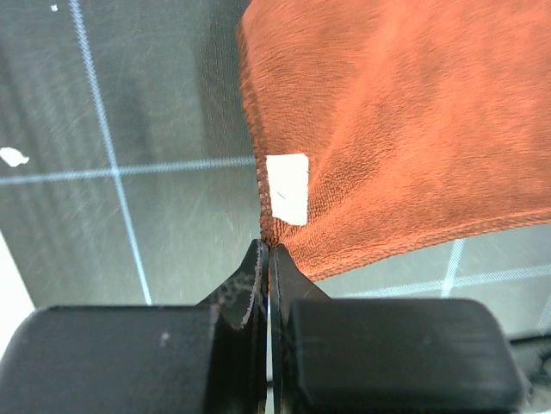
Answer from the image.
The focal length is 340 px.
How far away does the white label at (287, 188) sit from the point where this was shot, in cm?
16.1 centimeters from the camera.
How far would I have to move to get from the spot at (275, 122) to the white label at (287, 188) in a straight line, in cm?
The distance is about 3.2 centimeters.
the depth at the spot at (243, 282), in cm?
Roughly 9.6 centimeters.
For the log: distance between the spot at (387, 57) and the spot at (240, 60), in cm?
Around 7.2 centimeters.
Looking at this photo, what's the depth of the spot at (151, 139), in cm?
Roughly 17.2 centimeters from the viewpoint.
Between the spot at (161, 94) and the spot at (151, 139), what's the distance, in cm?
roughly 2.3 centimeters
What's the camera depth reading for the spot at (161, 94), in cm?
Depth: 16.3 centimeters.
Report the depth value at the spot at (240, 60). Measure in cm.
16.0 centimeters from the camera.
